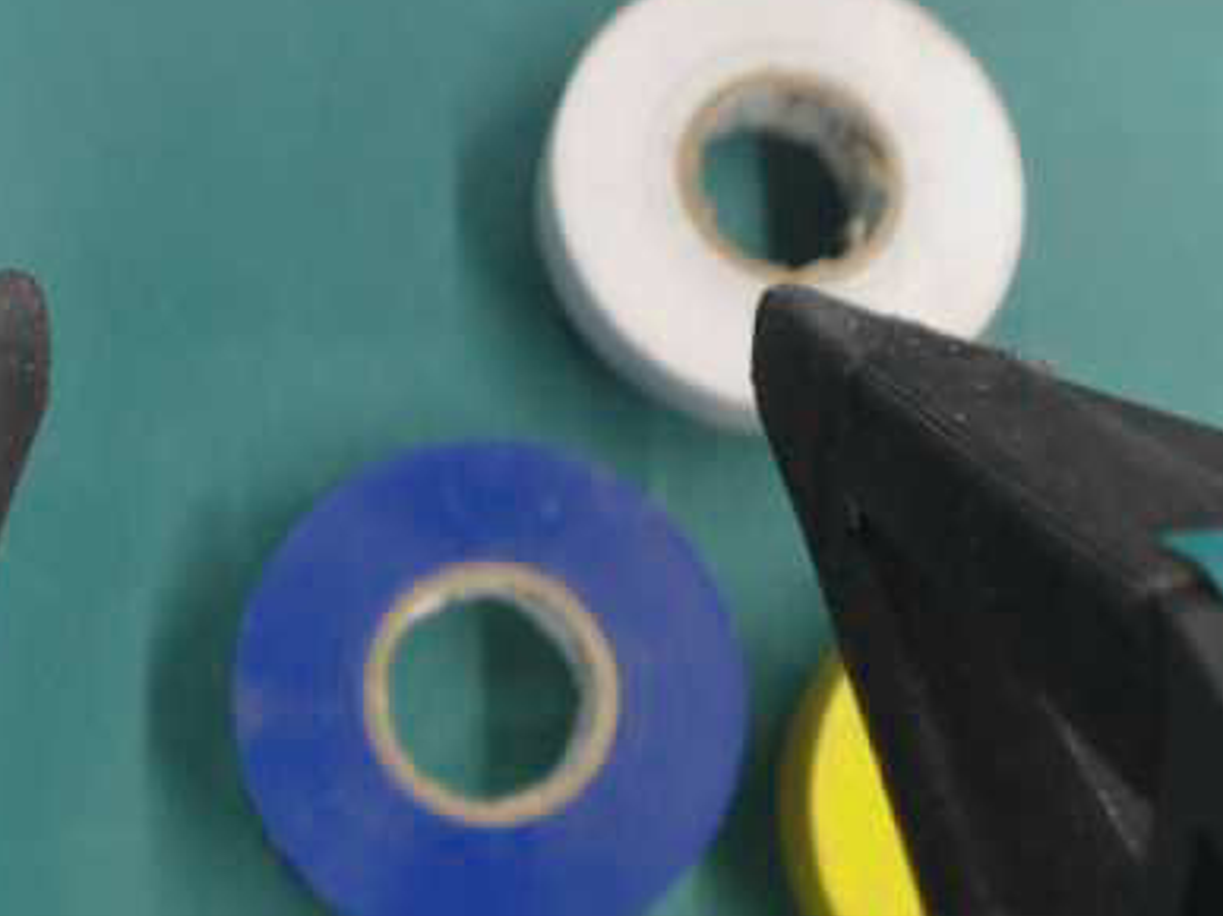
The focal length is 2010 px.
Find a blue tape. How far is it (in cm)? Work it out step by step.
Location: (383, 857)
Endpoints: (235, 683), (744, 683)
Size in pixels = 744 - 235 = 509 px
Real size: about 7.4 cm
Distance from the camera = focal length * real size / size in pixels = 2010 * 7.4 / 509 = 29.2 cm
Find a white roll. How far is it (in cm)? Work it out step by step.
Location: (804, 52)
Endpoints: (550, 271), (992, 84)
Size in pixels = sqrt((992 - 550)^2 + (271 - 84)^2) = 480 px
Real size: about 7.8 cm
Distance from the camera = focal length * real size / size in pixels = 2010 * 7.8 / 480 = 32.7 cm
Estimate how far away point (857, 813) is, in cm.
29.0
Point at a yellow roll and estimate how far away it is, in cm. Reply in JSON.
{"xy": [839, 829], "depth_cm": 28.9}
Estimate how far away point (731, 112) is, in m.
0.326
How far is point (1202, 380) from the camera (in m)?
0.333
